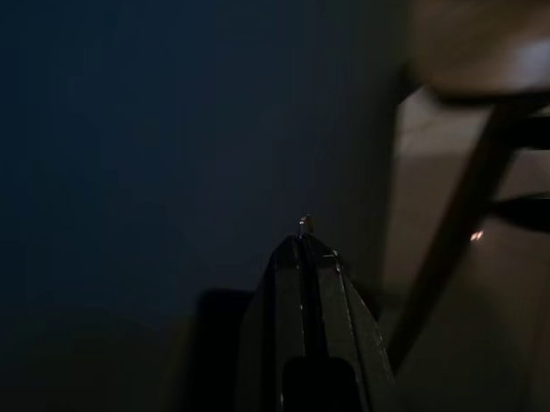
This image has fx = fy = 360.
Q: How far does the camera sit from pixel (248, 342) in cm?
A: 7.5
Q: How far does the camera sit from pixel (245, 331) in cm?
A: 7.8
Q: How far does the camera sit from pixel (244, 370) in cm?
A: 7.0
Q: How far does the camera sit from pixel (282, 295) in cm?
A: 7.9
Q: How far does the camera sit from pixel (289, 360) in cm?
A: 6.7
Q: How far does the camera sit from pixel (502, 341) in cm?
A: 83.5
